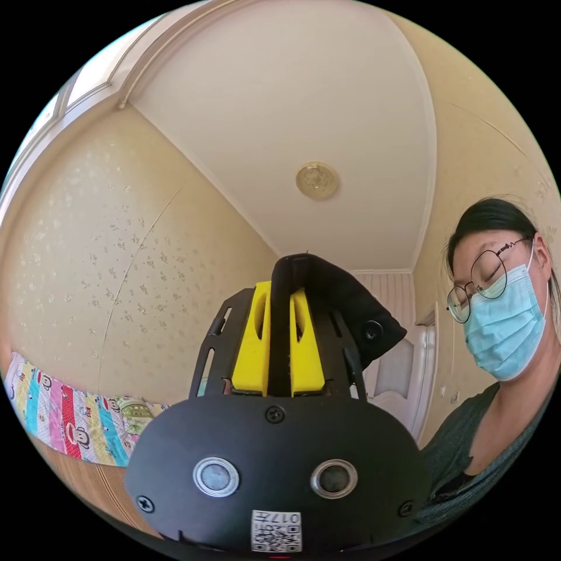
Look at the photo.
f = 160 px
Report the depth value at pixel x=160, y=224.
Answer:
1.13 m.
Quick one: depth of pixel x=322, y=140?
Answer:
1.06 m from the camera.
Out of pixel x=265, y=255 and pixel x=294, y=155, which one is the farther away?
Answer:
Looks like pixel x=265, y=255.
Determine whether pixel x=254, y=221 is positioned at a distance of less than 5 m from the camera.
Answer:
Yes
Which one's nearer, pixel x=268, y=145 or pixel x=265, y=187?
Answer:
That's pixel x=268, y=145.
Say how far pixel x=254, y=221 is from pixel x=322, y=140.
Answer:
It comes to 1.33 m.
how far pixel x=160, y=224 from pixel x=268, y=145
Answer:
Roughly 1.21 m in a straight line.
